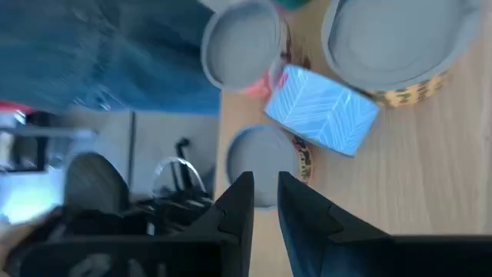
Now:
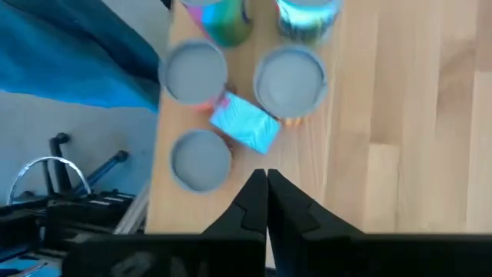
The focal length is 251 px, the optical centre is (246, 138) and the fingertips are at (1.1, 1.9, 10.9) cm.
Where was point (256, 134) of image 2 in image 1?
[331, 123]
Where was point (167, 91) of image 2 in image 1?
[213, 78]
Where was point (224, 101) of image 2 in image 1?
[282, 78]
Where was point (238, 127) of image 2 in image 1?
[299, 114]
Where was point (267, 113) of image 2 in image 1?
[351, 87]
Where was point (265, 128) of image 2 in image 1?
[347, 113]
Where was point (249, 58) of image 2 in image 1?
[320, 7]
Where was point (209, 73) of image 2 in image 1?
[259, 43]
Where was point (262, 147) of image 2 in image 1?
[346, 145]
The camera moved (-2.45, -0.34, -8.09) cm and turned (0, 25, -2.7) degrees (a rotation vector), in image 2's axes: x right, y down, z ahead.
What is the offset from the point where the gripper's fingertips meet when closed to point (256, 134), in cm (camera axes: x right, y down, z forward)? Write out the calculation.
Same point in image 1: (331, 123)
Lens distortion: small
Corrected for the turn = (331, 123) rotated by (0, -25, 2.7) degrees = (219, 125)
Parallax in x = 219 - 256 = -37 px
Pixels from centre = 219 - 246 = -27 px
Depth = (focal length · move right - pixels from centre · move ahead) / parallax = (251 · (-2.45) - (-27) · (-8.09)) / (-37) = (-614.95 - 218.43) / (-37) = -833.38 / (-37) = 22.5 cm
Right of the camera = (x - centre x) · depth / focal length = (256 - 246) · 22.5 / 251 = 0.9 cm
Down from the camera = (y - centre y) · depth / focal length = (134 - 138) · 22.5 / 251 = -0.4 cm
Offset = (right, down, depth) - fingertips = (0.9, -0.4, 22.5) - (1.1, 1.9, 10.9) = (-0.2, -2.3, 11.6) cm
If I closed now, would that point be between the fingertips? no
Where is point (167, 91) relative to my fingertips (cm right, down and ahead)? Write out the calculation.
Same point in image 1: (213, 78)
Lens distortion: small
Corrected for the turn = (213, 78) rotated by (0, -25, 2.7) degrees = (90, 63)
Parallax in x = 90 - 167 = -77 px
Pixels from centre = 90 - 246 = -156 px
Depth = (focal length · move right - pixels from centre · move ahead) / parallax = (251 · (-2.45) - (-156) · (-8.09)) / (-77) = (-614.95 - 1262.04) / (-77) = -1876.99 / (-77) = 24.4 cm
Right of the camera = (x - centre x) · depth / focal length = (167 - 246) · 24.4 / 251 = -7.7 cm
Down from the camera = (y - centre y) · depth / focal length = (91 - 138) · 24.4 / 251 = -4.6 cm
Offset = (right, down, depth) - fingertips = (-7.7, -4.6, 24.4) - (1.1, 1.9, 10.9) = (-8.8, -6.5, 13.5) cm
If I closed now, would that point be between the fingertips? no
